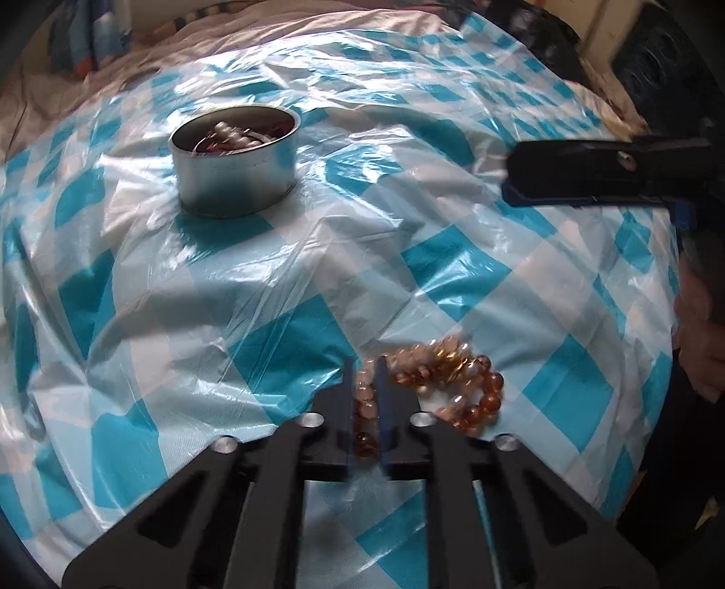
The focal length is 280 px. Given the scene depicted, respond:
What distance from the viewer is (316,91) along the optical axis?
0.280m

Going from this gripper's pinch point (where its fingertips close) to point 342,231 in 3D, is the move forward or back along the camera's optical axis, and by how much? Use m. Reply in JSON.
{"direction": "forward", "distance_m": 0.033}

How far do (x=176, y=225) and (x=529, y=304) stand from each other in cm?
23.2

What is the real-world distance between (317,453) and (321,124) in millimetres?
266

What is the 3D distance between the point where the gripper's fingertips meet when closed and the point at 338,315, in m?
0.030

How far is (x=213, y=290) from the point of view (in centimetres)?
13.0

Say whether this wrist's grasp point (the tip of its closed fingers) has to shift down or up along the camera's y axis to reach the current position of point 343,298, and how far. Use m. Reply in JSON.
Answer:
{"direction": "up", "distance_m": 0.033}

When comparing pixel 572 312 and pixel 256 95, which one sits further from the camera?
pixel 256 95

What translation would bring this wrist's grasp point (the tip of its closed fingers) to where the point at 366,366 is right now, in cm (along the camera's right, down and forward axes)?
(0.3, 0.0, 0.3)

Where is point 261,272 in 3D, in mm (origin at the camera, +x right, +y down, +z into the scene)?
(-51, -12, 137)

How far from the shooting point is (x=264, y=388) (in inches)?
4.78

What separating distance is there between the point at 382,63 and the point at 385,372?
528mm

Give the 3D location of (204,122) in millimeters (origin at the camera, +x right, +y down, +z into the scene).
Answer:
(-128, -142, 171)

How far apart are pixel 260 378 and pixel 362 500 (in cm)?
7.4

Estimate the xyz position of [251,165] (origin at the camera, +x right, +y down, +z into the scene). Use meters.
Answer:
(-0.067, -0.080, 0.150)

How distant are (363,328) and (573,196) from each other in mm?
114

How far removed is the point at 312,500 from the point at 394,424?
5.8cm

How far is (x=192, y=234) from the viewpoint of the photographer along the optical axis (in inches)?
5.90

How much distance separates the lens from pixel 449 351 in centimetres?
13.1

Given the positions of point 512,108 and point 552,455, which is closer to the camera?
point 552,455

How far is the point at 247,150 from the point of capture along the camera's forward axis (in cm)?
14.0

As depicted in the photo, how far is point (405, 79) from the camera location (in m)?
0.320

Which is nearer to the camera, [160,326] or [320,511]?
[320,511]

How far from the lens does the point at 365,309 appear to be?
148mm

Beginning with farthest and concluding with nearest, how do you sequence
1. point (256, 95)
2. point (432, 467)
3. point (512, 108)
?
point (512, 108) → point (256, 95) → point (432, 467)

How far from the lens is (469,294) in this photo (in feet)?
0.528

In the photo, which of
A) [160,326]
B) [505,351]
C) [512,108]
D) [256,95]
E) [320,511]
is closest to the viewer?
[320,511]
